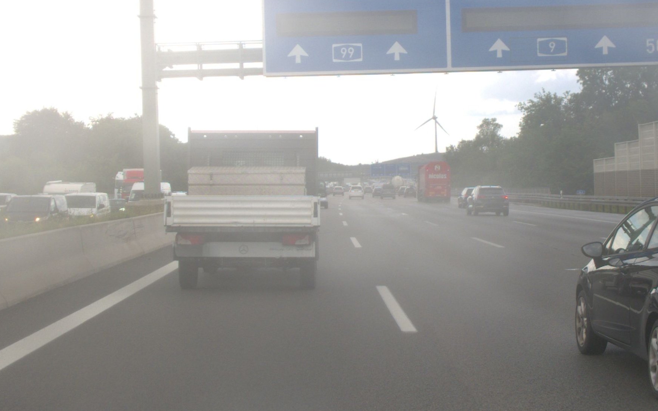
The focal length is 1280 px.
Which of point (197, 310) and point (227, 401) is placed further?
point (197, 310)

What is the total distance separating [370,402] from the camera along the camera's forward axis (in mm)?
9210

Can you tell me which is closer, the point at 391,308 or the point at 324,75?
the point at 391,308

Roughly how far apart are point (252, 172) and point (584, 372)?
7.70 m

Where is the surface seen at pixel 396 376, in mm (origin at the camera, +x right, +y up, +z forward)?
(543, -1371, 10348)

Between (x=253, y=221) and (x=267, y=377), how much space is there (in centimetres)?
545

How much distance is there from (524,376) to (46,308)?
298 inches

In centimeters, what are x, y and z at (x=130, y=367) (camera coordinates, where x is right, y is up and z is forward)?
(-167, -135, 1076)

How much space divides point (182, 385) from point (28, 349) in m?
2.73

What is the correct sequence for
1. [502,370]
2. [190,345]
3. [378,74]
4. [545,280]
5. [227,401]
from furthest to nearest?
[378,74]
[545,280]
[190,345]
[502,370]
[227,401]

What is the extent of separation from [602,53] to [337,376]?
36.9 metres

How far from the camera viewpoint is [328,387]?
9.72 m

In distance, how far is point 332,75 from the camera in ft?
150

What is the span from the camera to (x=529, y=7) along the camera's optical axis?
1782 inches

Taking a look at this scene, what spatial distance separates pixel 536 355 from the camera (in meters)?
11.7

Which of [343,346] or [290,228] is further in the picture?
[290,228]

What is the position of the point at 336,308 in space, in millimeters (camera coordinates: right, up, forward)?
(96, -1277, 15968)

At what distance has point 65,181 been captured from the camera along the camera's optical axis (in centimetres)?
7443

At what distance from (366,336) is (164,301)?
421 centimetres

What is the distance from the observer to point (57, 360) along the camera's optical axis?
36.8 ft

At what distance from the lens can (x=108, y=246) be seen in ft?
75.4

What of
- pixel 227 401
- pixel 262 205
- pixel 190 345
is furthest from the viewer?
pixel 262 205

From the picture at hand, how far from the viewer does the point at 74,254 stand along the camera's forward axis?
2002 centimetres
